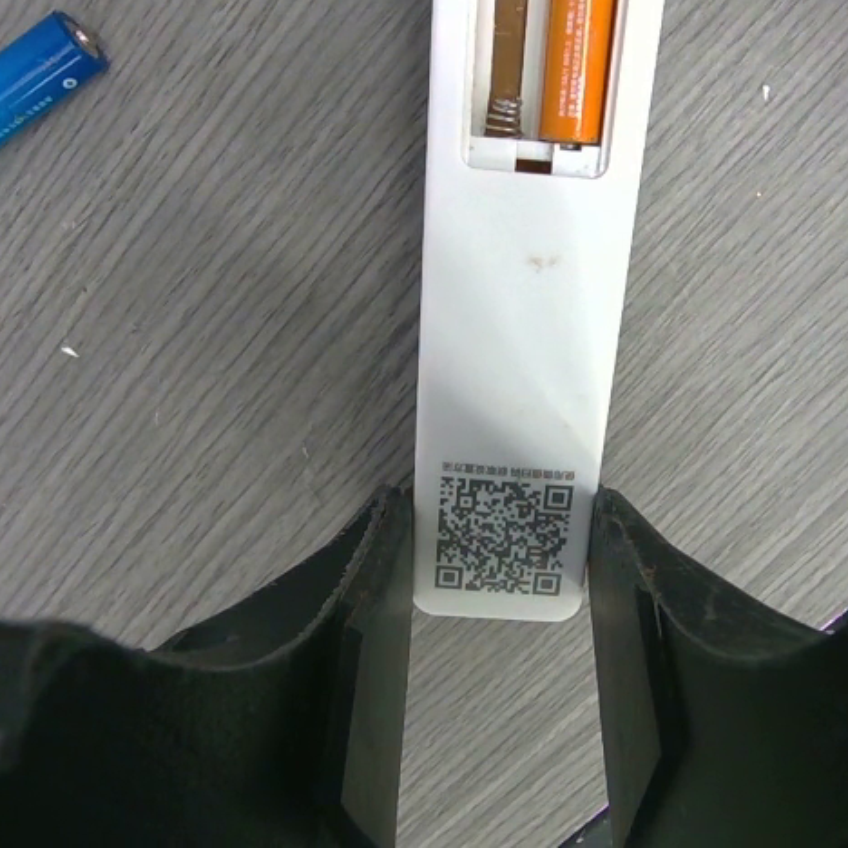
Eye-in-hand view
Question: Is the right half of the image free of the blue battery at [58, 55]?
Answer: yes

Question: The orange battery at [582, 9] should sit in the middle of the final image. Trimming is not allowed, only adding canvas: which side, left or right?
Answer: right

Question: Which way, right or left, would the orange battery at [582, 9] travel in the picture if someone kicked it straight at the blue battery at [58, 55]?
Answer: left

